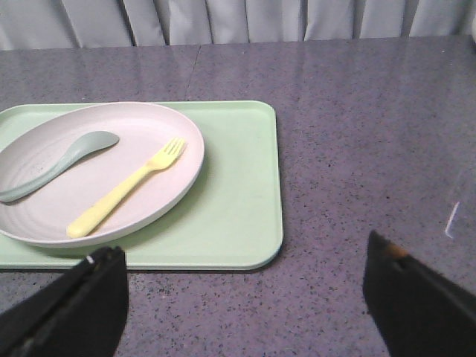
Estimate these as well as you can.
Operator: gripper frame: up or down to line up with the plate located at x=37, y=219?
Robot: Down.
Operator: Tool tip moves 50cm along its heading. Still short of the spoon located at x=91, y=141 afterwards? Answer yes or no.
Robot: No.
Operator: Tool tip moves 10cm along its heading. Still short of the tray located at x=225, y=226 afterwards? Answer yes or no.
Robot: Yes.
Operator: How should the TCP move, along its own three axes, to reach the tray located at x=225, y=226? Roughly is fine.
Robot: Left: 1cm; down: 10cm; forward: 20cm.
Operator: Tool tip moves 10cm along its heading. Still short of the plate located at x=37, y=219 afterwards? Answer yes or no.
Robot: Yes.
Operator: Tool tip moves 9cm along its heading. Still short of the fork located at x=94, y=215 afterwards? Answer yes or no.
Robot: Yes.
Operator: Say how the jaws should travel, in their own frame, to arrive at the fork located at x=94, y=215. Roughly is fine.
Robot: Left: 14cm; down: 9cm; forward: 21cm.
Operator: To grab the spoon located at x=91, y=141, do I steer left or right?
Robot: Left.
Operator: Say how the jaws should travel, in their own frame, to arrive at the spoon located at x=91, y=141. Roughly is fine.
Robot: Left: 17cm; down: 5cm; forward: 31cm.
